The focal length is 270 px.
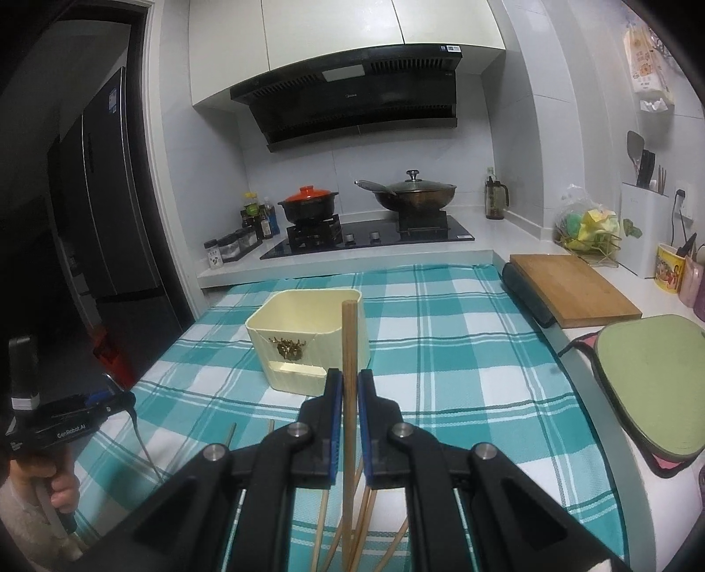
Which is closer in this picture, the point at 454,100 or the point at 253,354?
the point at 253,354

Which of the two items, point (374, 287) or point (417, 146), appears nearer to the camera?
point (374, 287)

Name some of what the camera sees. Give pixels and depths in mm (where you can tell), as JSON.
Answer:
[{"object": "green mat", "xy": [652, 382]}, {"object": "wooden chopstick", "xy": [350, 343]}, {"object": "dark fridge", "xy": [97, 210]}, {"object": "wok", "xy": [412, 193], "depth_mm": 820}, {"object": "red-lidded pot", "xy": [309, 204], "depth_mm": 964}, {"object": "wooden cutting board", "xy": [572, 287], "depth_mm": 395}]

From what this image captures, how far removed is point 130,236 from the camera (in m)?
0.82

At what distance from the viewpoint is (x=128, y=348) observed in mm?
1200

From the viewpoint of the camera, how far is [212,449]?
0.06 m

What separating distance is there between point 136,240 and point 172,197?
26.1cm

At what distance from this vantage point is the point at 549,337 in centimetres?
37.5

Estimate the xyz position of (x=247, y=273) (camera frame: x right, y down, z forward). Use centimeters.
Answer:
(-33.7, -10.6, 86.7)

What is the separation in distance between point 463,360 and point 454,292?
253 mm

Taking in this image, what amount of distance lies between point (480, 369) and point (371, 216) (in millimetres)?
1029

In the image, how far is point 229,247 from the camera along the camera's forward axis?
98.2cm

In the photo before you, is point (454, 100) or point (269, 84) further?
point (454, 100)

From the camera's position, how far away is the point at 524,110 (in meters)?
0.59

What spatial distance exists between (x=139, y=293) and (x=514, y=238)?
59.43 inches

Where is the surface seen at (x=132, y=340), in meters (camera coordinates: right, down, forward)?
(-1.187, 0.198, 1.139)

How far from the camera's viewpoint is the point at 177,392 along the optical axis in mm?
435

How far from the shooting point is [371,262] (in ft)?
2.56
